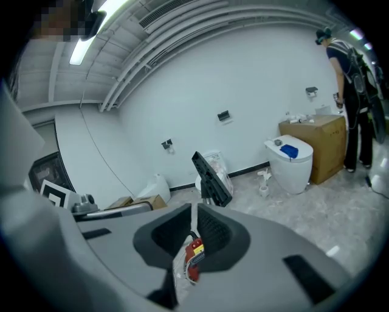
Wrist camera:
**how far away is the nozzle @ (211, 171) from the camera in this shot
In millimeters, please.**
Approx. 271 mm.

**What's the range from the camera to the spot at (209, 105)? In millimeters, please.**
Approx. 1320 mm.

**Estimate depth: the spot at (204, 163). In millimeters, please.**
Approx. 331 mm.

